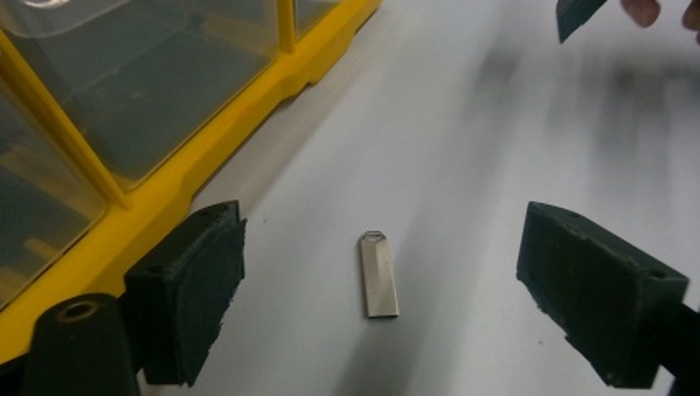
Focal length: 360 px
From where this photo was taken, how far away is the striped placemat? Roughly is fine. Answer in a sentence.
I can't see the striped placemat here.
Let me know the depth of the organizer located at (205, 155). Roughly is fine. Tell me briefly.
About 16 cm from the camera.
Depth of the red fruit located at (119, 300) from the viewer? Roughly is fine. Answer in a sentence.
I don't see any red fruit in this image.
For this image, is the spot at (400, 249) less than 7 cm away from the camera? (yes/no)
no
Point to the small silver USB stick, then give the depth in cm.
(378, 274), 16 cm
